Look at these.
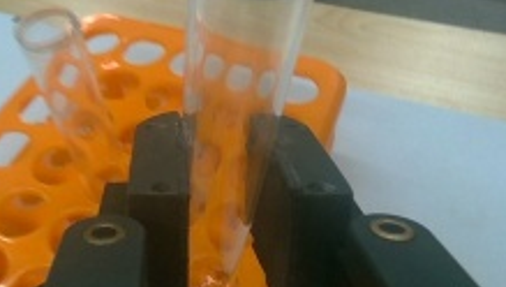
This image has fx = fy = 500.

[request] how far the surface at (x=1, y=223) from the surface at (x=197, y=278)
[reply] That's roughly 8.0 centimetres.
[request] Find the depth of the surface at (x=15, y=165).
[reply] About 17.0 centimetres.
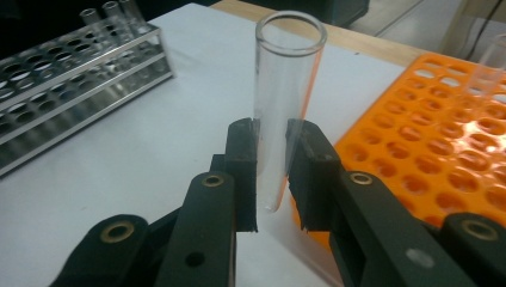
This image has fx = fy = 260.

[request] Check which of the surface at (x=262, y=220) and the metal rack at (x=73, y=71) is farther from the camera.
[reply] That would be the metal rack at (x=73, y=71).
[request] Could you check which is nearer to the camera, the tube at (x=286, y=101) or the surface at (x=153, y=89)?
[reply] The closer one is the tube at (x=286, y=101).
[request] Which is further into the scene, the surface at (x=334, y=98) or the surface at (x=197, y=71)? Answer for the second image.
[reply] That's the surface at (x=197, y=71).
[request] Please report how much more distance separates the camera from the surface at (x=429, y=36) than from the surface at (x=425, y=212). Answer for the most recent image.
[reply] The gap is 154.6 centimetres.
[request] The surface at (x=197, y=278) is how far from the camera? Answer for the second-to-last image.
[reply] That's 11.5 centimetres.
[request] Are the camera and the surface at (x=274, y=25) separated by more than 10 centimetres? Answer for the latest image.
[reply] No.
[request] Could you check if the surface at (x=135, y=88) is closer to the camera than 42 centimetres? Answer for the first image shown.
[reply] Yes.
